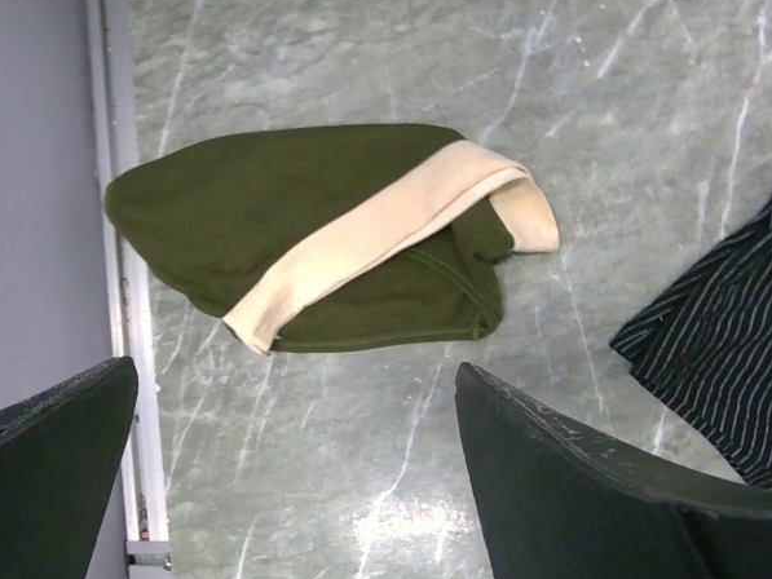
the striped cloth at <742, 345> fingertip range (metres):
0.28
